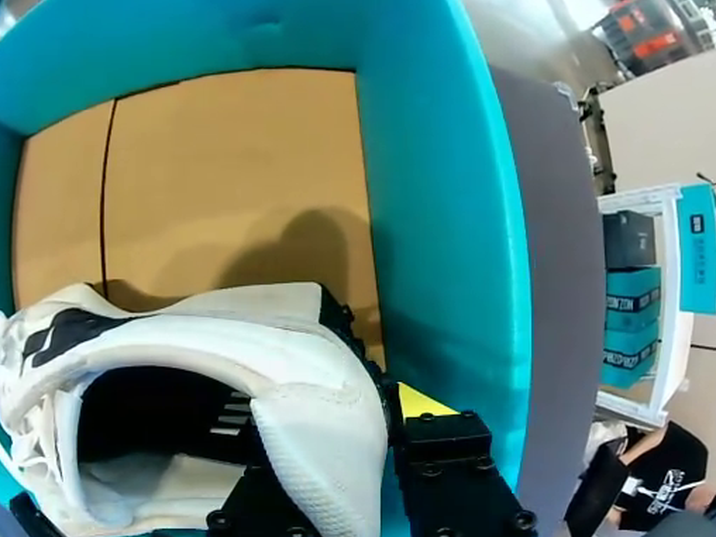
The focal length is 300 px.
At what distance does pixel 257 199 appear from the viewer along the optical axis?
19.2 centimetres

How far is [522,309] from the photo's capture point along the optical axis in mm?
83

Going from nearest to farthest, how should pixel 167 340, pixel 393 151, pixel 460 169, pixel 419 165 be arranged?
pixel 167 340
pixel 460 169
pixel 419 165
pixel 393 151

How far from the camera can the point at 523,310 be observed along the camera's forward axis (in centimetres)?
8.3

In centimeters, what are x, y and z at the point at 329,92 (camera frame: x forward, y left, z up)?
(20.2, 2.4, 13.8)

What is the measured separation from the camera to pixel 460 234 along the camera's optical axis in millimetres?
107

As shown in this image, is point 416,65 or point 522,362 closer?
point 522,362

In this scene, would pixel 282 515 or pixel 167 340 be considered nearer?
pixel 282 515

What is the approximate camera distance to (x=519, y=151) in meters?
0.25

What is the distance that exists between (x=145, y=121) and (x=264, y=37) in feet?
0.36

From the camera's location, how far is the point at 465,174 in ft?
0.32

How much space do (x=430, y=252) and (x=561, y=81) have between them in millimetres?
2225

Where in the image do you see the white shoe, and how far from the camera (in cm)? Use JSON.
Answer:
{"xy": [185, 354], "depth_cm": 7.5}

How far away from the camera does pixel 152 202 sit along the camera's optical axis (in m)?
0.17

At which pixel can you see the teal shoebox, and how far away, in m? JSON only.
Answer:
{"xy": [430, 155], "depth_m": 0.120}

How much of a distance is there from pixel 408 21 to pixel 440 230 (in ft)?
0.36

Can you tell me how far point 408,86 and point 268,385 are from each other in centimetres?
14.3

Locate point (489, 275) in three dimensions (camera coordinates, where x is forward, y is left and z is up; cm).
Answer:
(9.3, -4.4, -0.2)

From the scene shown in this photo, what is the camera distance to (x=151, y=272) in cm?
17.3
